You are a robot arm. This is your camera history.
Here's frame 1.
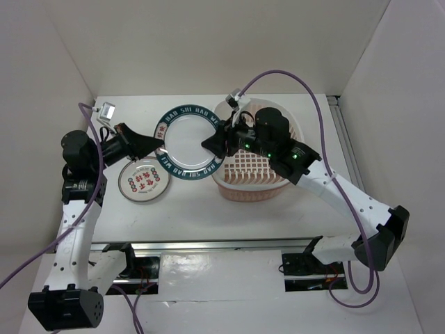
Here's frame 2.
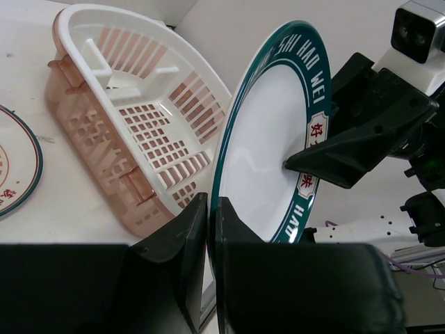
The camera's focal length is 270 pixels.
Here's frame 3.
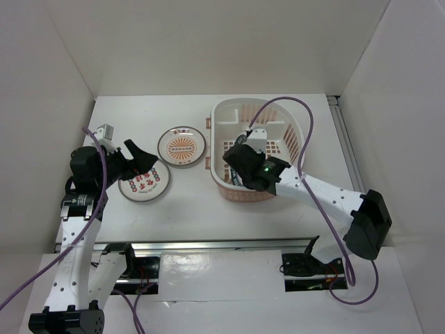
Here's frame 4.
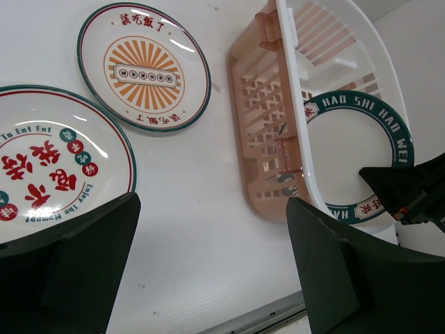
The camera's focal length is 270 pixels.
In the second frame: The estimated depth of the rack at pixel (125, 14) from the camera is 48 centimeters.
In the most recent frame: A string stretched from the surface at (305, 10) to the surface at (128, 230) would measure 51 centimeters.
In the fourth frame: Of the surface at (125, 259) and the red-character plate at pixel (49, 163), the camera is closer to the surface at (125, 259).
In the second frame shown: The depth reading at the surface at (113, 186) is 44 centimeters.
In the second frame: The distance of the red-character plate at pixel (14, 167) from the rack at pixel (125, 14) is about 31 centimeters.
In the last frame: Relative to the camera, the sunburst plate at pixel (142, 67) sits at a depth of 40 centimeters.
